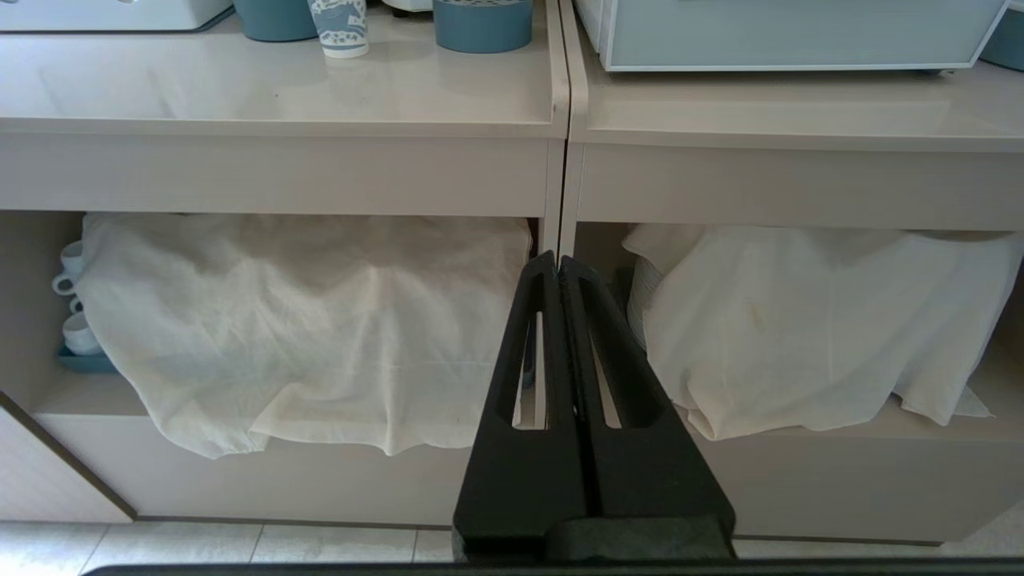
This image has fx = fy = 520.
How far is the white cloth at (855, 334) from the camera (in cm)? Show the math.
True span: about 47.0 cm
Endpoints: (644, 331), (989, 337)
Span in pixels = sqrt((989 - 644)^2 + (337 - 331)^2) = 345 px
Depth = focal length * true span / span in pixels = 520 * 47.0 / 345 = 70.8 cm
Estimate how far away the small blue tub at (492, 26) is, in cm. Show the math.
True span: about 11.0 cm
Endpoints: (435, 26), (531, 26)
Span in pixels = 531 - 435 = 96 px
Depth = focal length * true span / span in pixels = 520 * 11.0 / 96 = 59.6 cm
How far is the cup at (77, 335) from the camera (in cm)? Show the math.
True span: about 6.6 cm
Endpoints: (69, 318), (88, 355)
Span in pixels = sqrt((88 - 69)^2 + (355 - 318)^2) = 42 px
Depth = focal length * true span / span in pixels = 520 * 6.6 / 42 = 81.7 cm
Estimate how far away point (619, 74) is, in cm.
54.8
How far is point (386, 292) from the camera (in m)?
0.736
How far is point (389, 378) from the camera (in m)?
0.769
